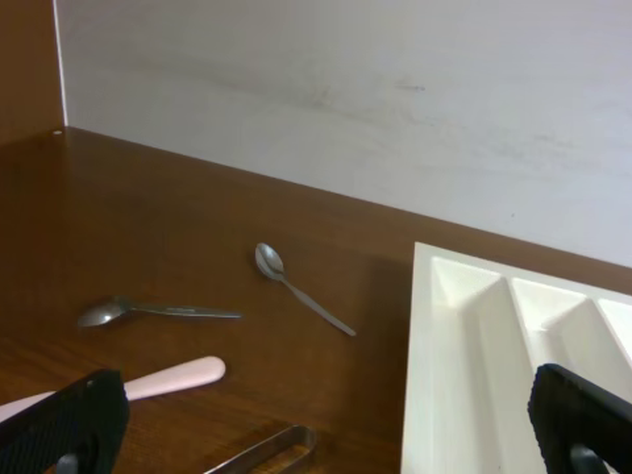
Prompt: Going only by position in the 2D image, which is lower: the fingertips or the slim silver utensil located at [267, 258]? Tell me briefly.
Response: In the 2D image, the fingertips appear lower than the slim silver utensil located at [267, 258].

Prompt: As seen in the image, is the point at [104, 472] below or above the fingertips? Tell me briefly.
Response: The point at [104, 472] appears below the fingertips in the image.

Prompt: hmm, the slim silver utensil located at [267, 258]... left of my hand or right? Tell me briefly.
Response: Hmm, left.

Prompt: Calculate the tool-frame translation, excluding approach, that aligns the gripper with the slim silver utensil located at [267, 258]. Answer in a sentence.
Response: Go 6.7 cm to the left and 14.2 cm down.

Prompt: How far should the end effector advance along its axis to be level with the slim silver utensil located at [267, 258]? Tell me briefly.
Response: 31.8 cm or so.

